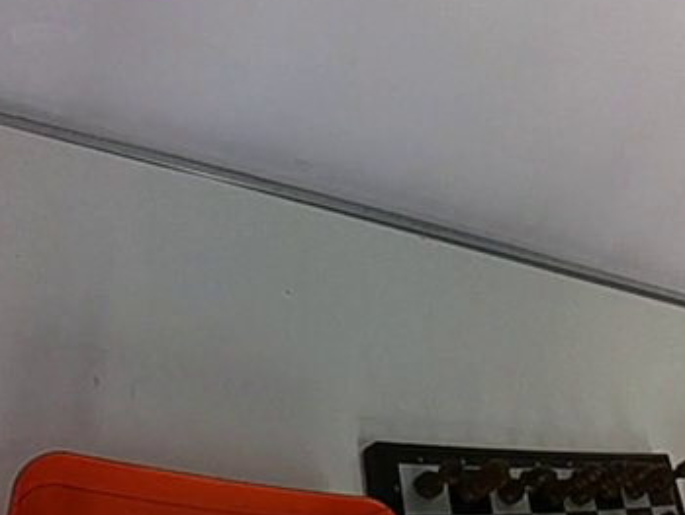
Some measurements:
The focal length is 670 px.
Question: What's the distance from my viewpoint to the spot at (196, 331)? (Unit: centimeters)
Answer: 39.6 centimeters

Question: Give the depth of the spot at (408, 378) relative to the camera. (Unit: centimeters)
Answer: 44.7 centimeters

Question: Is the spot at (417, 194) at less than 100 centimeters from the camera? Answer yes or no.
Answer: yes

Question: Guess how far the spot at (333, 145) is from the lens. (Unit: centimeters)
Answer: 50.3 centimeters

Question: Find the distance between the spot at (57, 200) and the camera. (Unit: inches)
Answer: 15.9 inches

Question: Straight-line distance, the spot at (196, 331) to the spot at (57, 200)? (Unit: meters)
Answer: 0.125 meters

